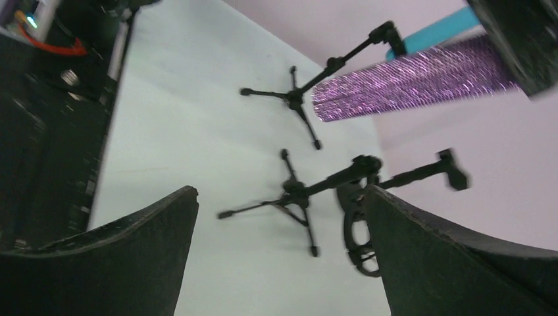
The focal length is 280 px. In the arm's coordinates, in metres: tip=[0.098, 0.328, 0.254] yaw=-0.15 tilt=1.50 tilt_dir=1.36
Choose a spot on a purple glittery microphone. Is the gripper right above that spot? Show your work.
Purple glittery microphone: pixel (458, 70)
Where the gripper would land: (130, 268)
Gap right in the image ≈ 0.068 m
Gap up in the image ≈ 0.073 m
Image right, in the arm's axes = (cos(yaw), sin(yaw)) = (cos(-0.15), sin(-0.15)) = (0.989, -0.149)
Image up, in the arm's axes = (-sin(yaw), cos(yaw)) = (0.149, 0.989)
Move = gap right × image right + gap up × image up = 0.068 × (0.989, -0.149) + 0.073 × (0.149, 0.989) = (0.078, 0.062) m
Goal = tip + move = (0.098, 0.328) + (0.078, 0.062) = (0.176, 0.390) m
Distance to move = √(0.078² + 0.062²) = 0.100 m
Lined up (within 0.02 m)? 0.100 ≥ 0.02, so no
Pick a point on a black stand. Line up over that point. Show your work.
Black stand: pixel (384, 34)
Where the gripper would land: (130, 268)
Gap right in the image ≈ 0.210 m
Gap up in the image ≈ 0.350 m
Image right, in the arm's axes = (cos(yaw), sin(yaw)) = (cos(-0.15), sin(-0.15)) = (0.989, -0.149)
Image up, in the arm's axes = (-sin(yaw), cos(yaw)) = (0.149, 0.989)
Move = gap right × image right + gap up × image up = 0.210 × (0.989, -0.149) + 0.350 × (0.149, 0.989) = (0.260, 0.315) m
Goal = tip + move = (0.098, 0.328) + (0.260, 0.315) = (0.358, 0.643) m
Distance to move = √(0.260² + 0.315²) = 0.408 m
Already lined up (within 0.02 m)? 0.408 ≥ 0.02, so no
